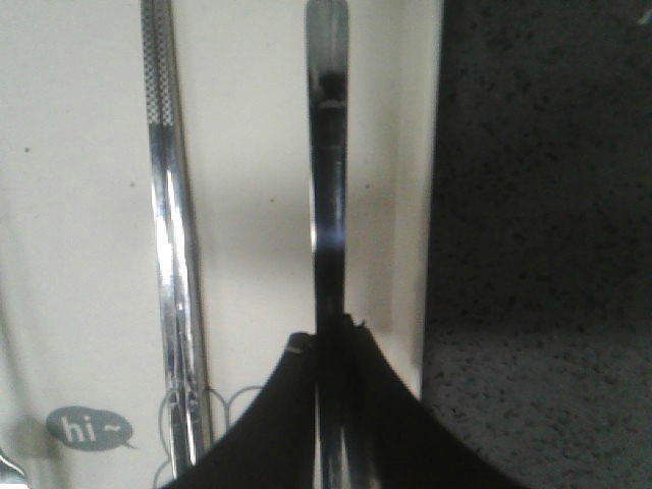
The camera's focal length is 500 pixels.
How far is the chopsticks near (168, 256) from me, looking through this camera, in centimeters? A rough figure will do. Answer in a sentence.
The depth of the chopsticks near (168, 256) is 16cm.
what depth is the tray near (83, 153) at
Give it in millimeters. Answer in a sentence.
In this image, the depth of the tray near (83, 153) is roughly 154mm.
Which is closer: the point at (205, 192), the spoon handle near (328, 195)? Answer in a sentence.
Weighing the point at (205, 192) against the spoon handle near (328, 195) for camera distance, the nearer is the spoon handle near (328, 195).
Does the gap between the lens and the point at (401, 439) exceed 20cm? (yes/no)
no
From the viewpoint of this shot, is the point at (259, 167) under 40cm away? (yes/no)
yes
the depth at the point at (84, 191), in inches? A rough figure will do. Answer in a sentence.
Relative to the camera, the point at (84, 191) sits at a depth of 6in.
